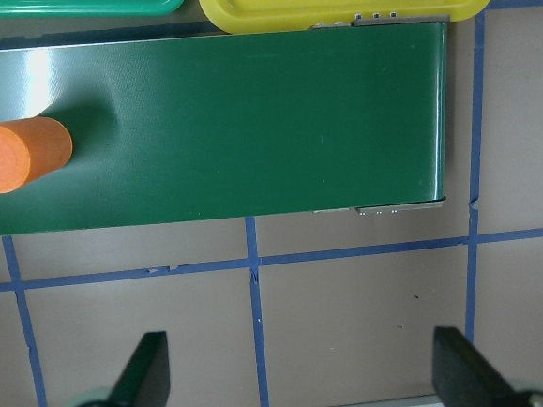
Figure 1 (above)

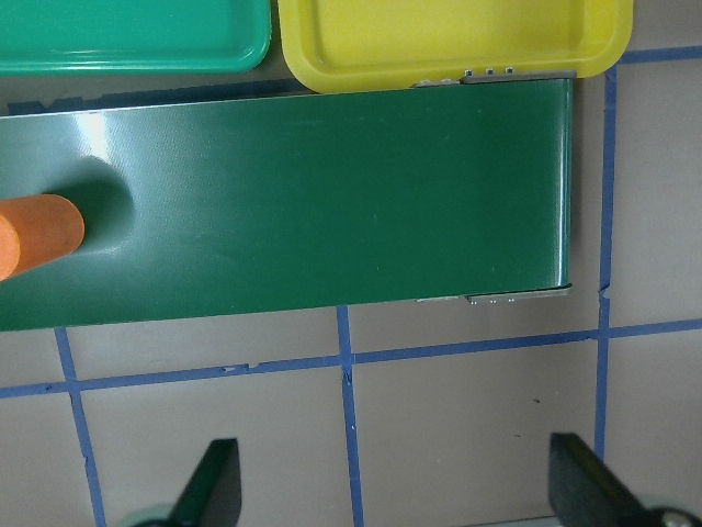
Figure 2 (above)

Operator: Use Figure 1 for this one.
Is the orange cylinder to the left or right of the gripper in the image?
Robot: left
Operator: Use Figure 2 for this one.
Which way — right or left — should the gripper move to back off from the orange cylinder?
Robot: right
